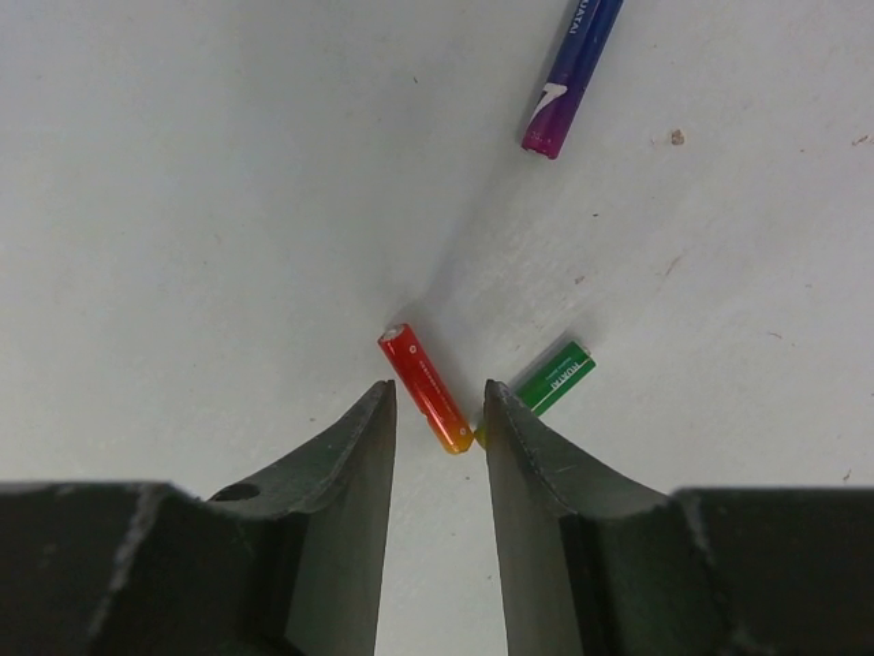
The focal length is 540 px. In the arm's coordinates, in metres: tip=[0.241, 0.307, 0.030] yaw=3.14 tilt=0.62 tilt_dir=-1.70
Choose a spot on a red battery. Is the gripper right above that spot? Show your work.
Red battery: pixel (425, 387)
Going straight down, the gripper lands at: (436, 381)
Gap right in the image ≈ -0.004 m
Gap up in the image ≈ -0.001 m
Image right, in the arm's axes = (cos(yaw), sin(yaw)) = (cos(3.14), sin(3.14)) = (-1.000, 0.002)
Image up, in the arm's axes = (-sin(yaw), cos(yaw)) = (-0.002, -1.000)
Move = gap right × image right + gap up × image up = -0.004 × (-1.000, 0.002) + (-0.001) × (-0.002, -1.000) = (0.004, 0.001) m
New position = tip + move = (0.241, 0.307) + (0.004, 0.001) = (0.245, 0.308) m
Length of the move = √(0.004² + 0.001²) = 0.004 m
Lined up (within 0.02 m)? 0.004 < 0.02, so yes
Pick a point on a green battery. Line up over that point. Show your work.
Green battery: pixel (555, 380)
Going straight down, the gripper lands at: (436, 381)
Gap right in the image ≈ 0.036 m
Gap up in the image ≈ -0.001 m
Image right, in the arm's axes = (cos(yaw), sin(yaw)) = (cos(3.14), sin(3.14)) = (-1.000, 0.002)
Image up, in the arm's axes = (-sin(yaw), cos(yaw)) = (-0.002, -1.000)
Move = gap right × image right + gap up × image up = 0.036 × (-1.000, 0.002) + (-0.001) × (-0.002, -1.000) = (-0.036, 0.001) m
New position = tip + move = (0.241, 0.307) + (-0.036, 0.001) = (0.205, 0.308) m
Length of the move = √((-0.036)² + 0.001²) = 0.036 m
Lined up before the move (within 0.02 m)? 0.036 ≥ 0.02, so no
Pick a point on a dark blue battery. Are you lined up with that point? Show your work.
Dark blue battery: pixel (574, 67)
Going straight down, the gripper lands at: (436, 381)
Gap right in the image ≈ 0.035 m
Gap up in the image ≈ 0.084 m
Image right, in the arm's axes = (cos(yaw), sin(yaw)) = (cos(3.14), sin(3.14)) = (-1.000, 0.002)
Image up, in the arm's axes = (-sin(yaw), cos(yaw)) = (-0.002, -1.000)
Move = gap right × image right + gap up × image up = 0.035 × (-1.000, 0.002) + 0.084 × (-0.002, -1.000) = (-0.035, -0.084) m
New position = tip + move = (0.241, 0.307) + (-0.035, -0.084) = (0.206, 0.223) m
Length of the move = √((-0.035)² + (-0.084)²) = 0.091 m
Lined up (within 0.02 m)? 0.091 ≥ 0.02, so no
